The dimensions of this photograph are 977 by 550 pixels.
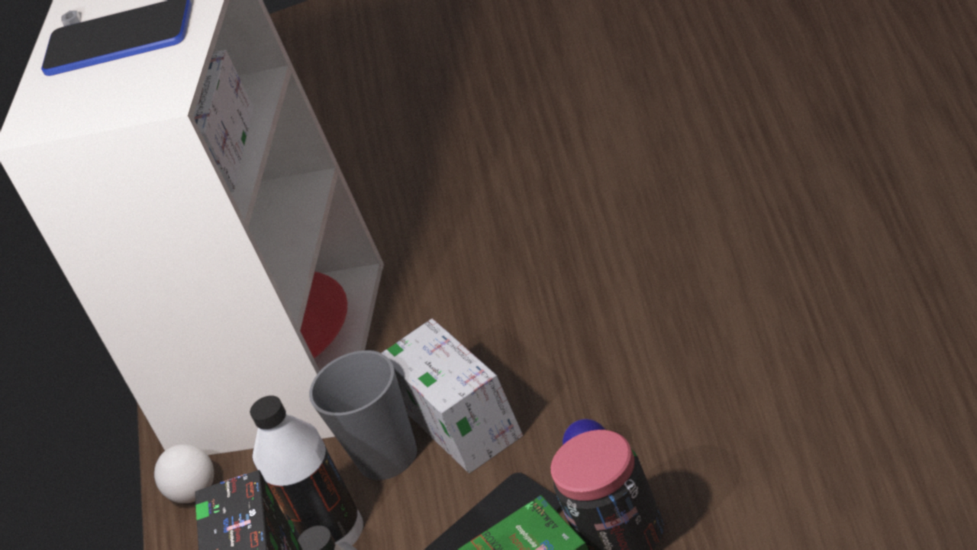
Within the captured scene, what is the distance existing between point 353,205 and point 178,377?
0.896 feet

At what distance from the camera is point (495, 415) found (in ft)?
7.803

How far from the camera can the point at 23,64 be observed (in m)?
4.576

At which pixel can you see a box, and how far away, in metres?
[453,396], 2.354 metres

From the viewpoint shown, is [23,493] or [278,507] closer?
[278,507]

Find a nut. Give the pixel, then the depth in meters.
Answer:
[70, 17], 2.417 meters

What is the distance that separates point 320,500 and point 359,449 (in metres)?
0.082

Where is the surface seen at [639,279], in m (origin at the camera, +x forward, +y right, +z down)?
(2.520, 0.148, 0.005)

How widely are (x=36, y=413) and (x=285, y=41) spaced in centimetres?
101.9

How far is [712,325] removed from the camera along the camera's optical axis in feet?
7.999

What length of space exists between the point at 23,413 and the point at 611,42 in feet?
4.535

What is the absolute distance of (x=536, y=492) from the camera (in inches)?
91.94

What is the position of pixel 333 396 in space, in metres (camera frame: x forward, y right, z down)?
(2.421, -0.145, 0.114)

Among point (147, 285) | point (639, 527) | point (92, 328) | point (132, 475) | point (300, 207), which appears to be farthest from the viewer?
point (92, 328)

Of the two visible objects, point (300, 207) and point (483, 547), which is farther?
point (300, 207)

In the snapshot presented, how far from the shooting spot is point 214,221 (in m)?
2.318

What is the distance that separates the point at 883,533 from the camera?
2179mm

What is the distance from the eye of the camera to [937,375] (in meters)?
2.296

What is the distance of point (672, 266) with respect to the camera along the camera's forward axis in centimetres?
252.0
